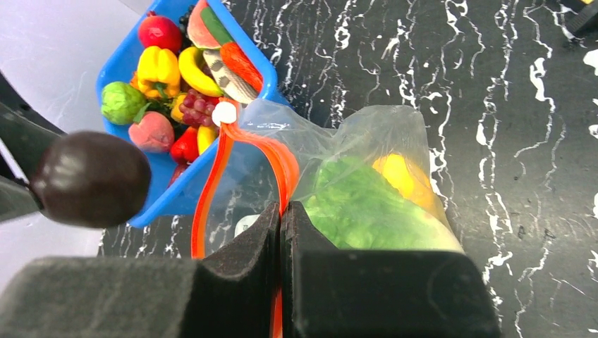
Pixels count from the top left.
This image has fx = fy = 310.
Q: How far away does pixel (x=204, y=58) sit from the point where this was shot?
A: 52.6 centimetres
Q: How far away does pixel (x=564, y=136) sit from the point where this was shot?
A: 31.3 centimetres
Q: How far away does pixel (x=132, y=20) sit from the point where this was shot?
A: 79.2 centimetres
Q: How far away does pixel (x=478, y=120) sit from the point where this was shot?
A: 35.8 centimetres
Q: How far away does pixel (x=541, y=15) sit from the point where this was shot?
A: 35.1 centimetres
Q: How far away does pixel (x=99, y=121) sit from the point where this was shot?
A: 72.6 centimetres
